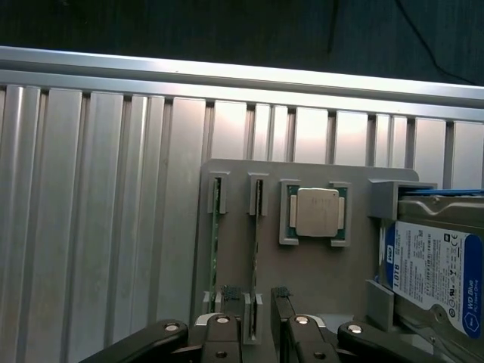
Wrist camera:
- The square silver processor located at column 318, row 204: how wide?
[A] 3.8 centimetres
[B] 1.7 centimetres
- [A] 3.8 centimetres
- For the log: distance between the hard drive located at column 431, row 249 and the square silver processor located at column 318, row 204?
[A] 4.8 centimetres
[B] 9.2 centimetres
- [B] 9.2 centimetres
